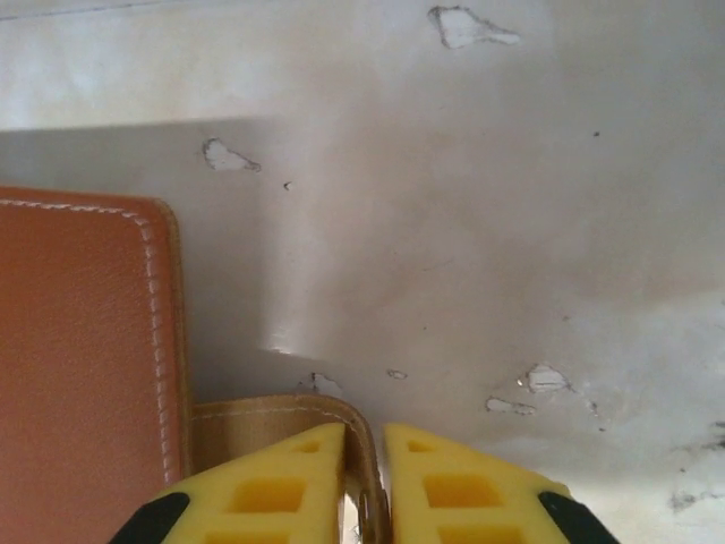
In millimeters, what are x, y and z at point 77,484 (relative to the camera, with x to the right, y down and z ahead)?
(-59, 43, 92)

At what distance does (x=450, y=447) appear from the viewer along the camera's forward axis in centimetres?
7.8

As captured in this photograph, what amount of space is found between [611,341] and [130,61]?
0.372 feet

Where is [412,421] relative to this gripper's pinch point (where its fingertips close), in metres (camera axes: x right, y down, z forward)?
(0.011, -0.003, 0.007)

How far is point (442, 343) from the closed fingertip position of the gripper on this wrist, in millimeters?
27

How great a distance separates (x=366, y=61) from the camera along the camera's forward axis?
84 millimetres

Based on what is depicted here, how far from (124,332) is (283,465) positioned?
40 millimetres

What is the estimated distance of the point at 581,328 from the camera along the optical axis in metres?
0.093

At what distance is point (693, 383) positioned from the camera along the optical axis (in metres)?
0.093

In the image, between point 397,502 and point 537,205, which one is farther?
point 537,205

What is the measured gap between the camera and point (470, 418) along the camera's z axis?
0.326 feet

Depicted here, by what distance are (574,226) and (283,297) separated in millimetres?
62

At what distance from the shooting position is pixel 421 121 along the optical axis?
8.6cm

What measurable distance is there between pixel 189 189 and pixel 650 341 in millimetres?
101

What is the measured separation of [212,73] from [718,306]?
0.366 ft

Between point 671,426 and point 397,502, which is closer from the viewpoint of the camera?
point 397,502

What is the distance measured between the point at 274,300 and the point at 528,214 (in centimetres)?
5.6

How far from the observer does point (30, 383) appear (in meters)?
0.089

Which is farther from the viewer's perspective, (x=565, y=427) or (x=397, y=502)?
(x=565, y=427)

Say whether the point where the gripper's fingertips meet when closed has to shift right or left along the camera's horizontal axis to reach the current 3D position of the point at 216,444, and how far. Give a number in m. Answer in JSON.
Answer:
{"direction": "left", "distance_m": 0.034}

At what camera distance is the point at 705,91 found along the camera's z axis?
8.1 cm

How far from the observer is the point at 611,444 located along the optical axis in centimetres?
9.8

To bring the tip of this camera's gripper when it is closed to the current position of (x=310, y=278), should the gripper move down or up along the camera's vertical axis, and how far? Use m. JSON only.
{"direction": "up", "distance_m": 0.035}

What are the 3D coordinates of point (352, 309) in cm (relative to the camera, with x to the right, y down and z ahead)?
(-0.2, 0.7, 9.6)

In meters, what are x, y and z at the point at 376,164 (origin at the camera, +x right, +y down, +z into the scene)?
(0.003, -0.022, 0.089)
